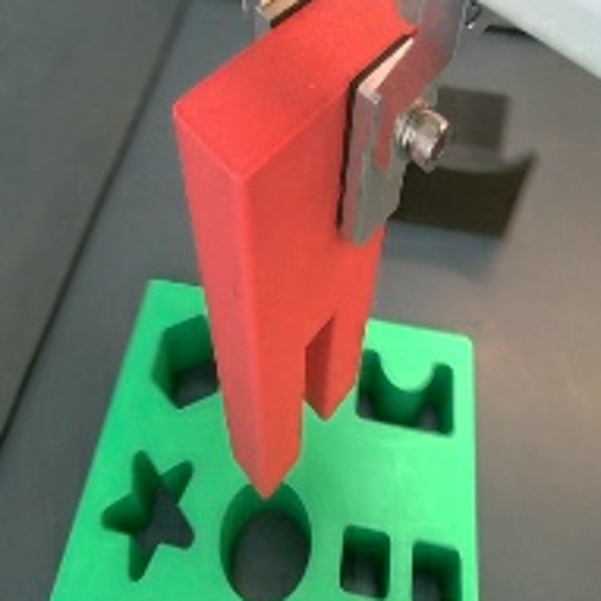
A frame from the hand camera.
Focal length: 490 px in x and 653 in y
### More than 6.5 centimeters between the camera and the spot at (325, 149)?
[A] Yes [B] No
[A] Yes

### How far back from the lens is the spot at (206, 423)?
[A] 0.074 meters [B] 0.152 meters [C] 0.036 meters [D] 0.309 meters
[D] 0.309 meters

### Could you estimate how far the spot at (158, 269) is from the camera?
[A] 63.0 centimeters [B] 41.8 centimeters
[B] 41.8 centimeters

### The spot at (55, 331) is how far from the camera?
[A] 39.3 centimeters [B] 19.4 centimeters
[A] 39.3 centimeters

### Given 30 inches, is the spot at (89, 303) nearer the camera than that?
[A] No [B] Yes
[B] Yes

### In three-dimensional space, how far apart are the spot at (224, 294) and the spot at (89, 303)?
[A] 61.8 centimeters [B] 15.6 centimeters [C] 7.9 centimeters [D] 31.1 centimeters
[D] 31.1 centimeters

